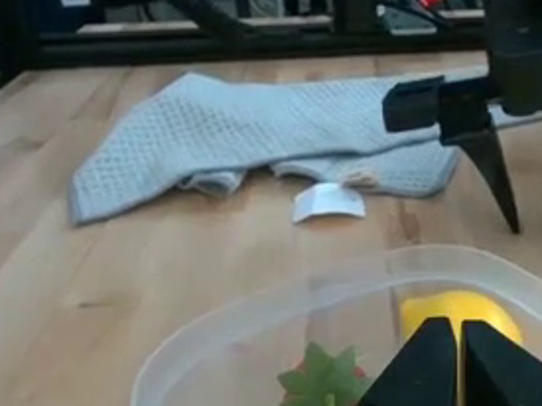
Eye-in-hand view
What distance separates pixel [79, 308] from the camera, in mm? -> Approximately 364mm.
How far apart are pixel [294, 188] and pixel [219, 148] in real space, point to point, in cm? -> Approximately 6.6cm.
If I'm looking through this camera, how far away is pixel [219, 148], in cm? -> Approximately 48.4cm.
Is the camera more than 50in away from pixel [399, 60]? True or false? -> False.
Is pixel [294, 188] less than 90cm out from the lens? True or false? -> True.
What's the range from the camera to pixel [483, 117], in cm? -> Approximately 33.9cm.
